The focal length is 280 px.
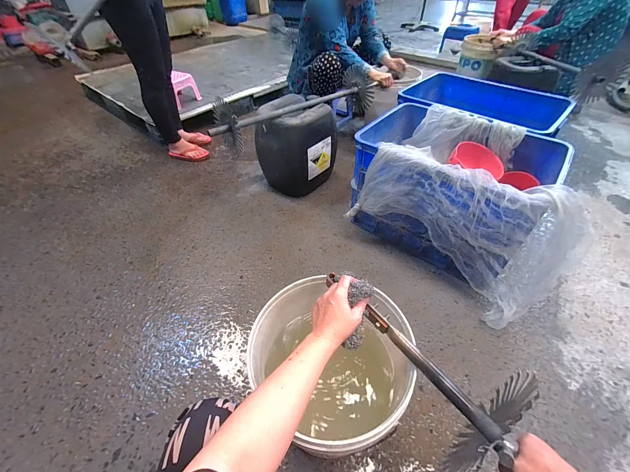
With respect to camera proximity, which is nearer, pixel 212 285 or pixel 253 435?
pixel 253 435

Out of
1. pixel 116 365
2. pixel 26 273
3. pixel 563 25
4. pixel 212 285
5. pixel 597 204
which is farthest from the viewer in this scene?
pixel 563 25

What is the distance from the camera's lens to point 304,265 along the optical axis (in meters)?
1.095

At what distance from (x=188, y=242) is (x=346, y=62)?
1184 mm

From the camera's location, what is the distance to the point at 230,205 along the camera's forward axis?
1.388 meters

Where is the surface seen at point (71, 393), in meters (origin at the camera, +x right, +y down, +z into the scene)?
(-0.684, 0.442, 0.794)

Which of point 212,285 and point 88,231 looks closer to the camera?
point 212,285

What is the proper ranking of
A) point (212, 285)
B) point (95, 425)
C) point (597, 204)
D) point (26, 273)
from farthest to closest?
point (597, 204)
point (26, 273)
point (212, 285)
point (95, 425)

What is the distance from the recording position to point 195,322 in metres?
0.936

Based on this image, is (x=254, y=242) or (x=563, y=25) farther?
(x=563, y=25)

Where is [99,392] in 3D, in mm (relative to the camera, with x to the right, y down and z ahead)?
(-606, 441, 795)

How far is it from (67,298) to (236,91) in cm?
177.1

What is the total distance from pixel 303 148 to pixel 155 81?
3.130 feet

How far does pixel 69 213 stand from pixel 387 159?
153.9 cm

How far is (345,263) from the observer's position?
1.097 m

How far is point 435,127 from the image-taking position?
3.628 ft

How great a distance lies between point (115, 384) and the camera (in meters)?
0.814

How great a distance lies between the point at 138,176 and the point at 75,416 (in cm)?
127.8

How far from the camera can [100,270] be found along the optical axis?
1127mm

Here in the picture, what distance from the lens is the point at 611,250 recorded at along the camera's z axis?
3.655 feet

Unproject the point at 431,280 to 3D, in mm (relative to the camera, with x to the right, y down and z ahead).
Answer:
(427, 164, 1030)

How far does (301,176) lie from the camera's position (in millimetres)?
1321

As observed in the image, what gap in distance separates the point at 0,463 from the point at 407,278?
1230mm
